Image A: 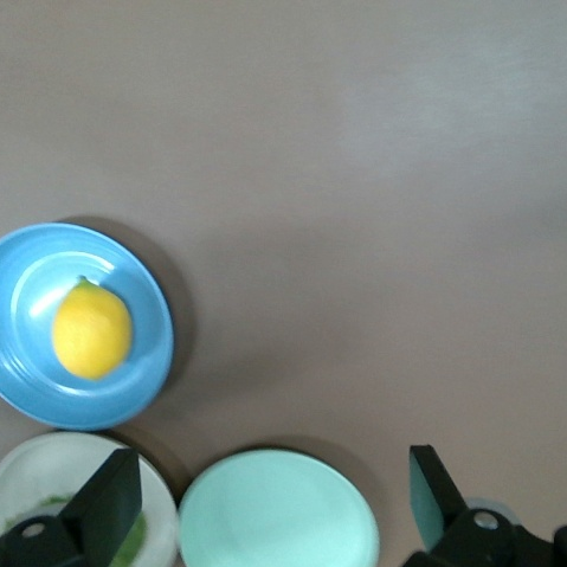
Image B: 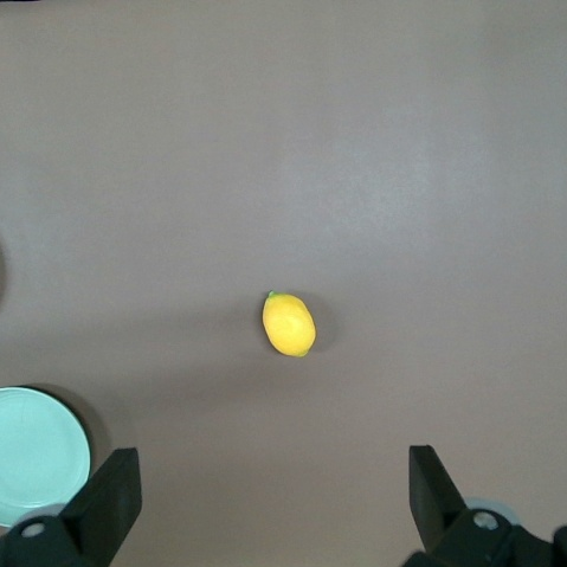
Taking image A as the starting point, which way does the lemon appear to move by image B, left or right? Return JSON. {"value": "right"}
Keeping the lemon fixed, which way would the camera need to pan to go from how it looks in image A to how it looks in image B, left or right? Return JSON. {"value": "left"}
